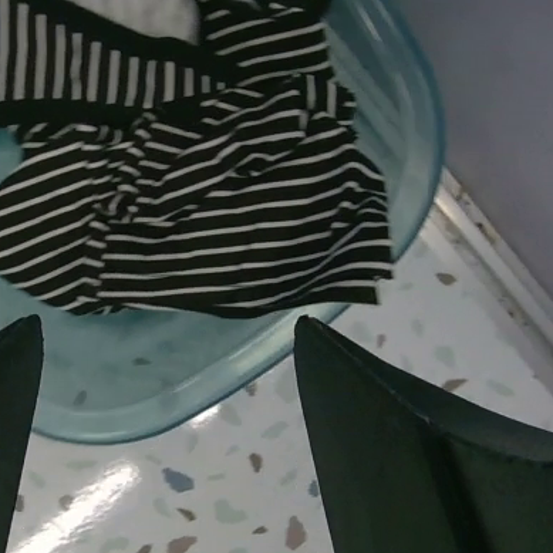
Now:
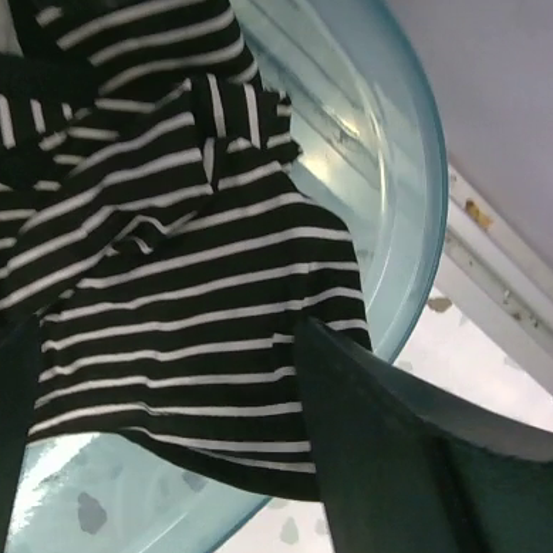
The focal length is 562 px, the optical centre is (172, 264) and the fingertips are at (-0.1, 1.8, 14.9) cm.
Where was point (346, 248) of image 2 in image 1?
[379, 184]
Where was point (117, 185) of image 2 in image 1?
[245, 128]
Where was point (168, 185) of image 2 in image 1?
[278, 129]
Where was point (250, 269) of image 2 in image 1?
[319, 191]
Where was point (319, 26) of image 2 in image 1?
[379, 59]
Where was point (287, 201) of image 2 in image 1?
[348, 147]
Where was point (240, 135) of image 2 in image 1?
[324, 110]
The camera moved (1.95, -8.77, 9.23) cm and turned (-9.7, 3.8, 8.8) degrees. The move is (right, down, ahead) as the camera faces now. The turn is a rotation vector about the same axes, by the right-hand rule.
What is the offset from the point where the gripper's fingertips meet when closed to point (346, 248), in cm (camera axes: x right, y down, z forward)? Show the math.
In image 1: (379, 184)
Lens distortion: small
Corrected for the turn = (379, 184) rotated by (9.7, -3.8, -8.8) degrees = (323, 58)
Shift in y = 58 − 248 = -190 px
Pixels from centre = 58 − 264 = -206 px
Depth = (focal length × move down − pixels from centre × move ahead) ÷ shift = (562 × (-8.77) − (-206) × 9.23) ÷ (-190) = (-4928.74 − (-1901.38)) ÷ (-190) = -3027.36 ÷ (-190) = 15.9 cm
Right of the camera = (x − centre x) × depth ÷ focal length = (346 − 172) × 15.9 ÷ 562 = 4.9 cm
Down from the camera = (y − centre y) × depth ÷ focal length = (248 − 264) × 15.9 ÷ 562 = -0.5 cm
From the fingertips = (right, down, depth) − fingertips = (4.9, -0.5, 15.9) − (-0.1, 1.8, 14.9) = (5.0, -2.3, 1.0) cm
Between the fingers? no
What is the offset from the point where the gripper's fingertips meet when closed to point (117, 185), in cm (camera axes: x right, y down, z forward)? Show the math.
In image 1: (245, 128)
Lens distortion: small
Corrected for the turn = (245, 128) rotated by (9.7, -3.8, -8.8) degrees = (180, 16)
Shift in y = 16 − 185 = -169 px
Pixels from centre = 16 − 264 = -248 px
Depth = (focal length × move down − pixels from centre × move ahead) ÷ shift = (562 × (-8.77) − (-248) × 9.23) ÷ (-169) = (-4928.74 − (-2289.04)) ÷ (-169) = -2639.7 ÷ (-169) = 15.6 cm
Right of the camera = (x − centre x) × depth ÷ focal length = (117 − 172) × 15.6 ÷ 562 = -1.5 cm
Down from the camera = (y − centre y) × depth ÷ focal length = (185 − 264) × 15.6 ÷ 562 = -2.2 cm
From the fingertips = (right, down, depth) − fingertips = (-1.5, -2.2, 15.6) − (-0.1, 1.8, 14.9) = (-1.4, -4.0, 0.7) cm
Between the fingers? no
